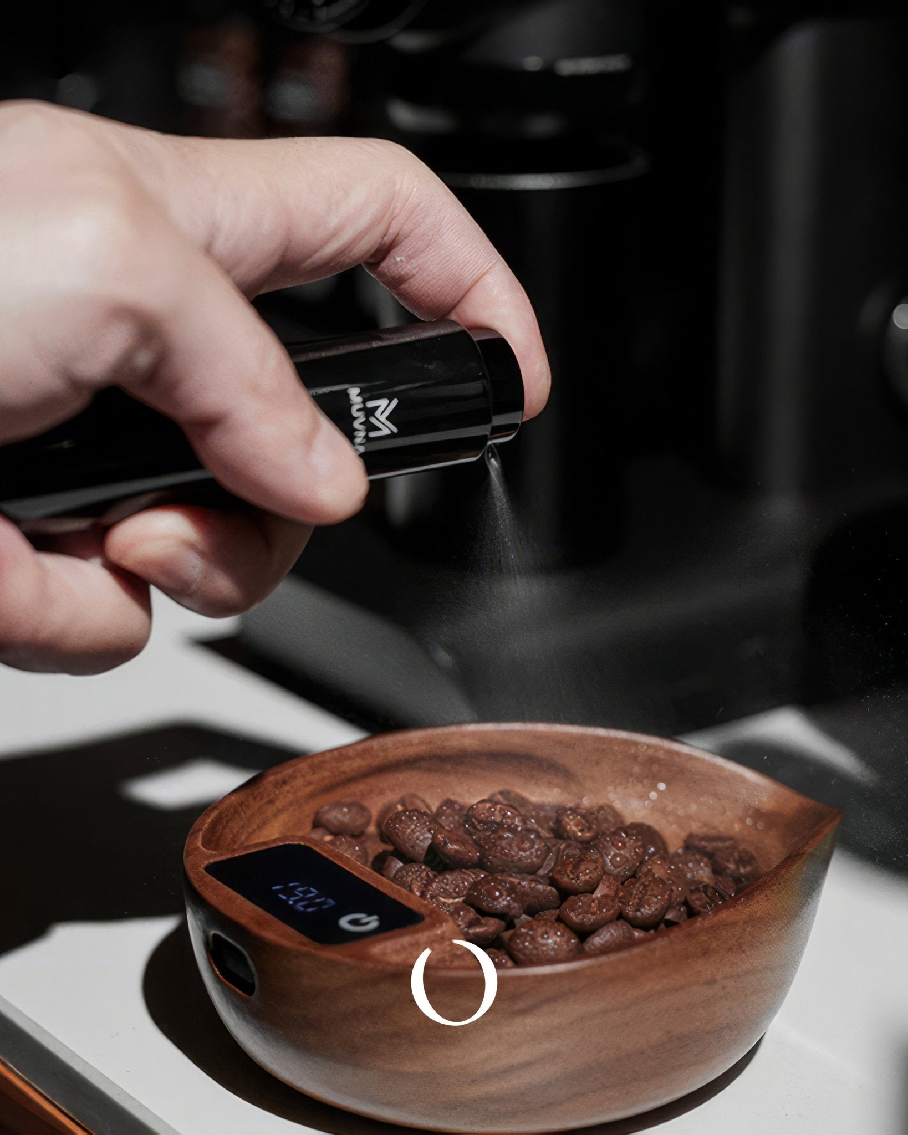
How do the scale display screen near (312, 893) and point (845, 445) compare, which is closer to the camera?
The scale display screen near (312, 893).
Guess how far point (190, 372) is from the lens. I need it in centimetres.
30.8 cm.
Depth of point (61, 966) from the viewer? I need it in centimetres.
39.0 cm.
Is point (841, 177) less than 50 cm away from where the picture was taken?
Yes.
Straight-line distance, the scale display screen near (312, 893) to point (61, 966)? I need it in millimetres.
83 mm.
